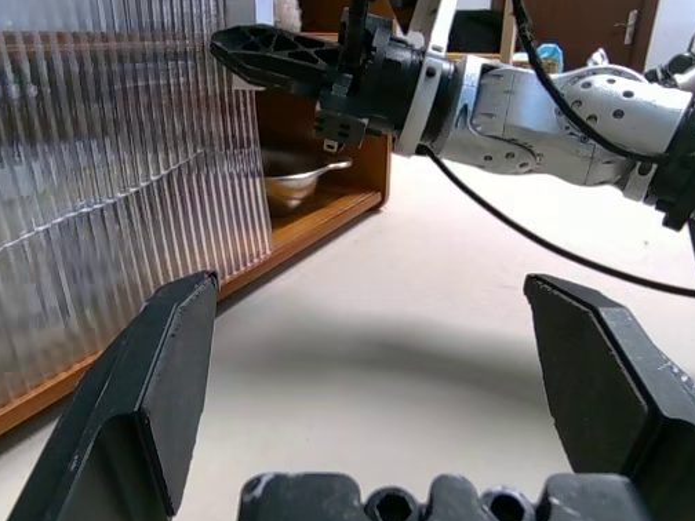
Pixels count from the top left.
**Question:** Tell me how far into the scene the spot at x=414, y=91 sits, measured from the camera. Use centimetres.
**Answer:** Roughly 28.0 cm from the viewpoint.

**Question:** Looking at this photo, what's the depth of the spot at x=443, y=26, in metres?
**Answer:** About 0.291 m.

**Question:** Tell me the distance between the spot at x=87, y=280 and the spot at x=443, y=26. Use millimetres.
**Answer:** Around 223 mm, point to point.

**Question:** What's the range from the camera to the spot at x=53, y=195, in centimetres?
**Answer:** That's 22.7 cm.

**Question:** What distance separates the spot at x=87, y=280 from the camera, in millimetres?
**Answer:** Approximately 249 mm.

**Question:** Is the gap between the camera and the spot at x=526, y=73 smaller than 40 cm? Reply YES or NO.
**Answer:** YES

